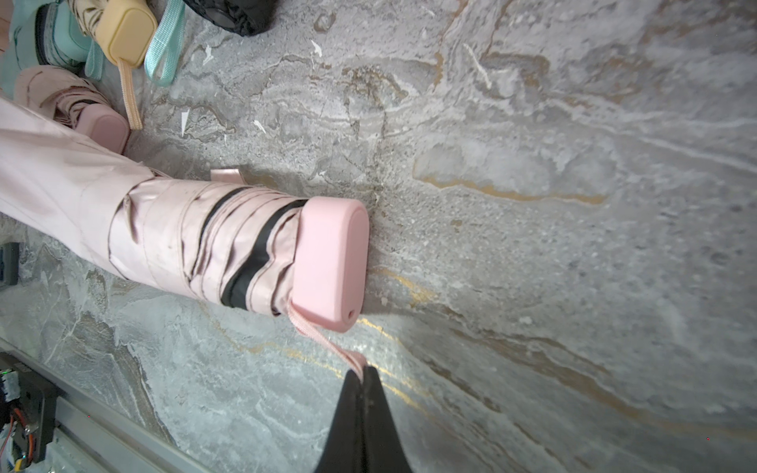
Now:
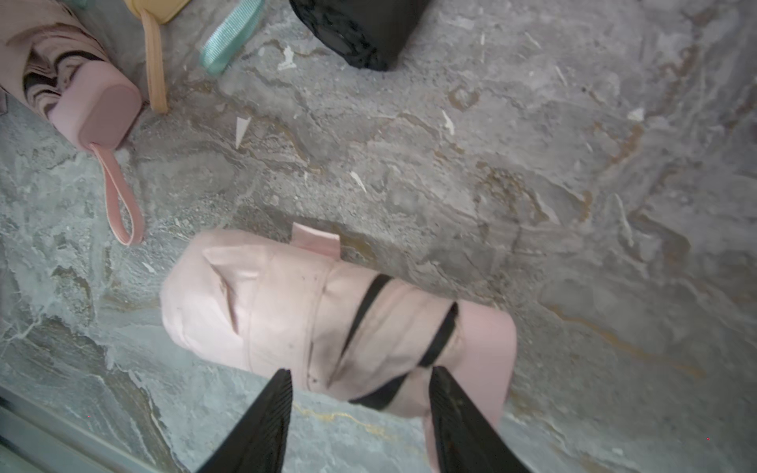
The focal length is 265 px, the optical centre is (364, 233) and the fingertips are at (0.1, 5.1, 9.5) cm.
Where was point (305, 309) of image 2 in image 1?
[178, 212]
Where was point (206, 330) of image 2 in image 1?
[121, 247]
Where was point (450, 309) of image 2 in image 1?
[296, 200]
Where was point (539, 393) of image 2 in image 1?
[430, 273]
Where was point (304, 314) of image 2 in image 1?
[176, 217]
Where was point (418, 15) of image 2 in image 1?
out of view
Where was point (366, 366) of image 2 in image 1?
[219, 255]
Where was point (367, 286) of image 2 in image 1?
[229, 191]
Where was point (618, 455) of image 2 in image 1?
[527, 325]
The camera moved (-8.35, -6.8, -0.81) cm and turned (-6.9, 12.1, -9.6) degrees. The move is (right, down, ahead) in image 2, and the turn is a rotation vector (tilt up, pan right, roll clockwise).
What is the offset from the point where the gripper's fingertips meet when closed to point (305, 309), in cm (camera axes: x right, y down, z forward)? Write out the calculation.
Same point in image 1: (178, 212)
Lens distortion: small
With the camera's turn undone = (178, 212) rotated by (6.9, -12.1, 9.6) degrees = (82, 128)
Parallax in x = 82 − 305 = -223 px
Pixels from centre = 82 − 364 = -282 px
Depth = (focal length × move right − pixels from centre × move ahead) / parallax = (265 × (-8.35) − (-282) × (-0.81)) / (-223) = (-2212.75 − 228.42) / (-223) = -2441.17 / (-223) = 10.9 cm
Right of the camera ≈ -2.4 cm
Down from the camera ≈ 2.9 cm
Offset = (right, down, depth) − fingertips = (-2.4, 2.9, 10.9) − (0.1, 5.1, 9.5) = (-2.5, -2.2, 1.4) cm
Is that point where the fingertips would close? no
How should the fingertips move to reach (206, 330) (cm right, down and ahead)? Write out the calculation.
Same point in image 1: (121, 247)
Lens distortion: small
With the camera's turn undone = (121, 247) rotated by (6.9, -12.1, 9.6) degrees = (-9, 156)
Parallax in x = -9 − 206 = -215 px
Pixels from centre = -9 − 364 = -373 px
Depth = (focal length × move right − pixels from centre × move ahead) / parallax = (265 × (-8.35) − (-373) × (-0.81)) / (-215) = (-2212.75 − 302.13) / (-215) = -2514.88 / (-215) = 11.7 cm
Right of the camera ≈ -6.9 cm
Down from the camera ≈ 4.0 cm
Offset = (right, down, depth) − fingertips = (-6.9, 4.0, 11.7) − (0.1, 5.1, 9.5) = (-7.0, -1.1, 2.2) cm
Is that point where the fingertips would close? no
